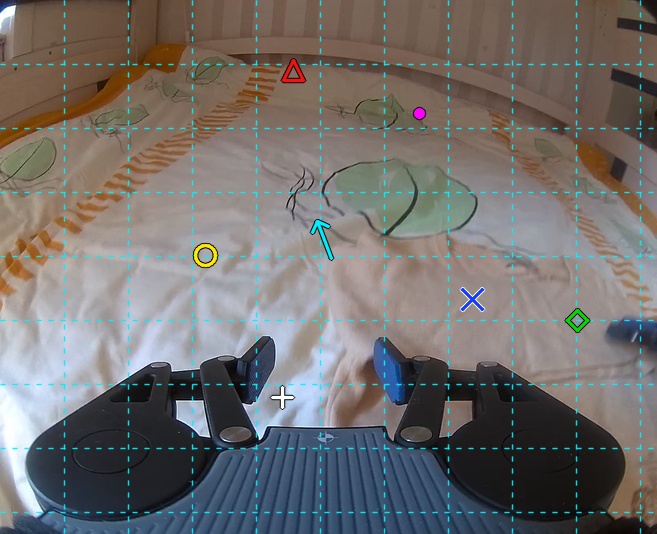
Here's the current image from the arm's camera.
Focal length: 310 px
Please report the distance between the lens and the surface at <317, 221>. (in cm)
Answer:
Approximately 34.4 centimetres.
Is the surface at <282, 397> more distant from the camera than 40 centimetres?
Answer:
No.
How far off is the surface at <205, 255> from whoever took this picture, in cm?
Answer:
Approximately 27.4 centimetres.
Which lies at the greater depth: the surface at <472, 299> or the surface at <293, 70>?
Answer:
The surface at <293, 70>.
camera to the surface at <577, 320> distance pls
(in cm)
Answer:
Approximately 23.4 centimetres.
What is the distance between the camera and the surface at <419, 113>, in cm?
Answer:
Approximately 87.2 centimetres.
